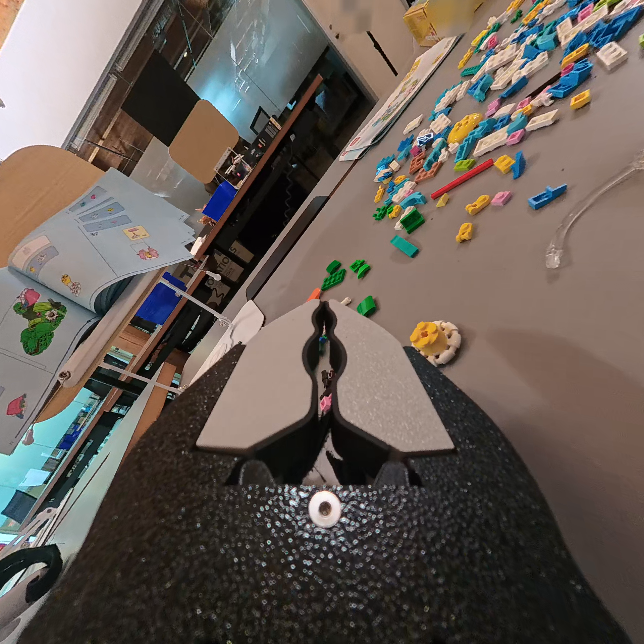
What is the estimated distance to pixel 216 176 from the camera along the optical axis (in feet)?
4.929

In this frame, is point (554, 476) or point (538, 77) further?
point (538, 77)

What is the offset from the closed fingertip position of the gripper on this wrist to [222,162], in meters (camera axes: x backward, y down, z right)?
(-1.347, -0.872, -0.547)

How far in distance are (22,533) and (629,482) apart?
42.33 inches

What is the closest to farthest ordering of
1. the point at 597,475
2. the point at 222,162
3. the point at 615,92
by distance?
the point at 597,475
the point at 615,92
the point at 222,162

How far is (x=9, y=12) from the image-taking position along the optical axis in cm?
236.9

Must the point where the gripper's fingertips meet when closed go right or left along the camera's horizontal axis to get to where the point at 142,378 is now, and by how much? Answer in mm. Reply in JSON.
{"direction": "left", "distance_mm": 271}

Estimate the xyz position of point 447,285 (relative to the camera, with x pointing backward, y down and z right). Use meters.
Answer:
(-0.171, -0.023, 0.079)

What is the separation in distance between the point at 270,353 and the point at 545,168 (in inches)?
7.63

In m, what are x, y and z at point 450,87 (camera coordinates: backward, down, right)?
(-0.335, -0.291, 0.159)

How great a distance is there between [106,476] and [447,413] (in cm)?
58.4

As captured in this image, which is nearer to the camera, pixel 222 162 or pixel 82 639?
pixel 82 639

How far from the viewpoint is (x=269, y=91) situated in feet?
10.597

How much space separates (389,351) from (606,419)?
7.3cm

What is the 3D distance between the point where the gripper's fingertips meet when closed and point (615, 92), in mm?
202

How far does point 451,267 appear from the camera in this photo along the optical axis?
0.176 m

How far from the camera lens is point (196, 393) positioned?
0.252 ft

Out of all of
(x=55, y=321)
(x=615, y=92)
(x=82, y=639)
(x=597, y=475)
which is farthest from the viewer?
(x=55, y=321)

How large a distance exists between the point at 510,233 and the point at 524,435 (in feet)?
0.368

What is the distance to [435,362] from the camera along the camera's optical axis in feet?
0.470

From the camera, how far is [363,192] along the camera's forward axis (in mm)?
370

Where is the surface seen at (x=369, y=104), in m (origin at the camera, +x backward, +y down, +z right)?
(-3.622, -2.912, 0.636)

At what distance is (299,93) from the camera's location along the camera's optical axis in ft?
10.838

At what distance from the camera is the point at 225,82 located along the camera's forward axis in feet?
10.124

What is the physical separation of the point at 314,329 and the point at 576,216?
140 millimetres

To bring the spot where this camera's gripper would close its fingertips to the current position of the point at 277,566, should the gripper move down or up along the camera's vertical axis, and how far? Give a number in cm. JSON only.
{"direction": "down", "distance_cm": 4.8}

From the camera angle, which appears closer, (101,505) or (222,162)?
(101,505)
